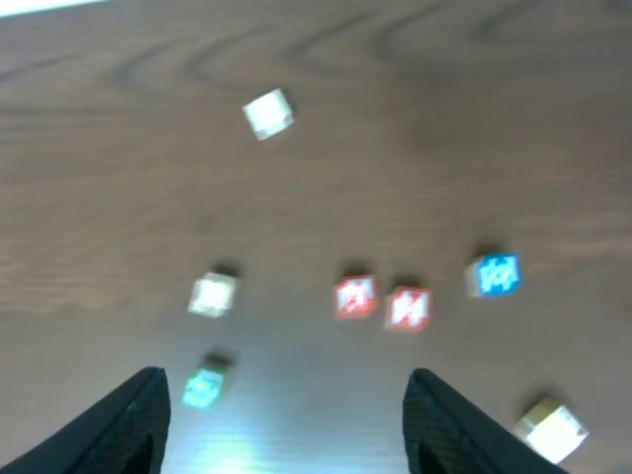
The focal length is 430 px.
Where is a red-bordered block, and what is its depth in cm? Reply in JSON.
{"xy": [356, 298], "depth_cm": 39.0}
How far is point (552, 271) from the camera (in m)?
0.403
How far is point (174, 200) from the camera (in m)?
0.454
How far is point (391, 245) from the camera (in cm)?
42.3
